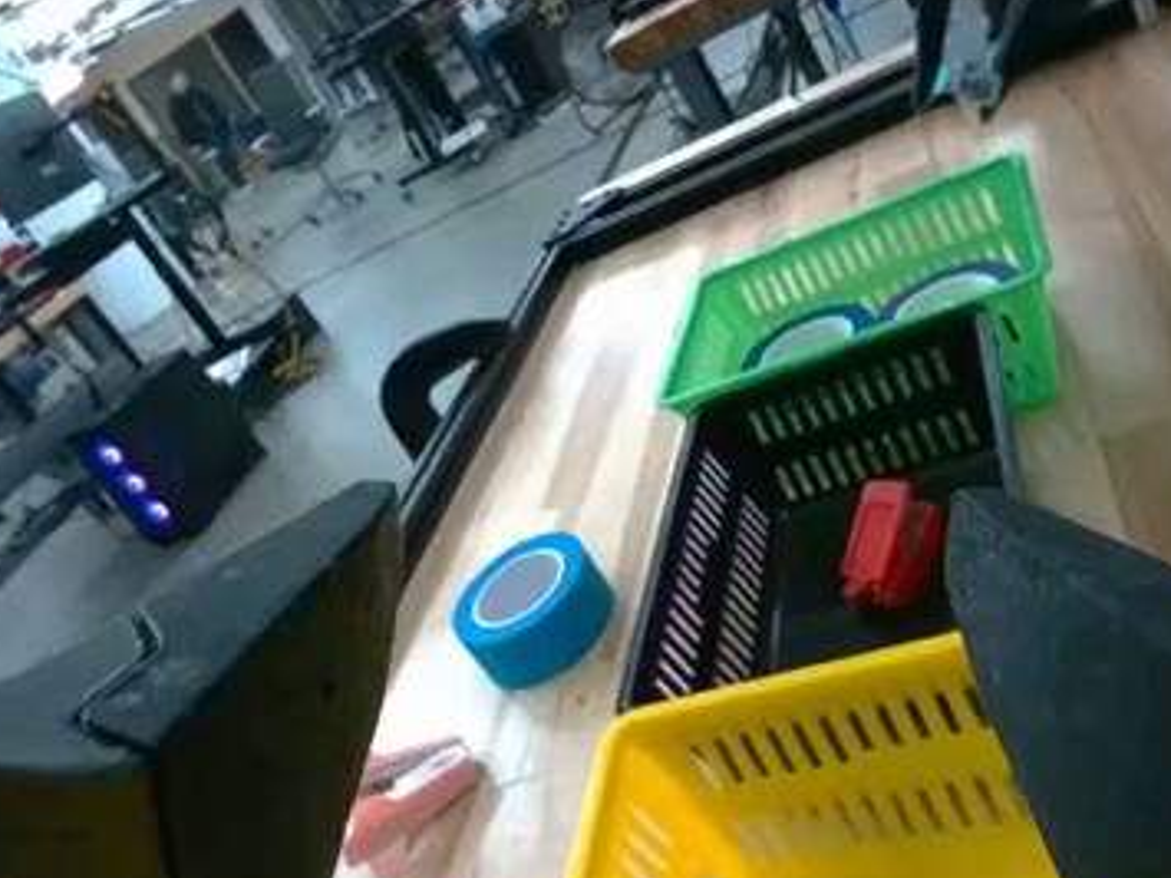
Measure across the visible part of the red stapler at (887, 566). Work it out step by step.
True size ≈ 4.6 cm
Edge pixels: (870, 620), (915, 485)
Size in the image = √((915 - 870)² + (620 - 485)²) = 142 px
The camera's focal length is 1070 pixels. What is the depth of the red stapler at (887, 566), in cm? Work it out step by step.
Distance from the camera = focal length × true size / size in the image = 1070 × 4.6 / 142 = 34.7 cm
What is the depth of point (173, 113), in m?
4.429
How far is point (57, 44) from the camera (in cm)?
419.2
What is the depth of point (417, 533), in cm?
55.5
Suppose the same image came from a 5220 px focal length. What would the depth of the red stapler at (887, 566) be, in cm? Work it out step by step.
Distance from the camera = focal length × true size / size in the image = 5220 × 4.6 / 142 = 169.1 cm
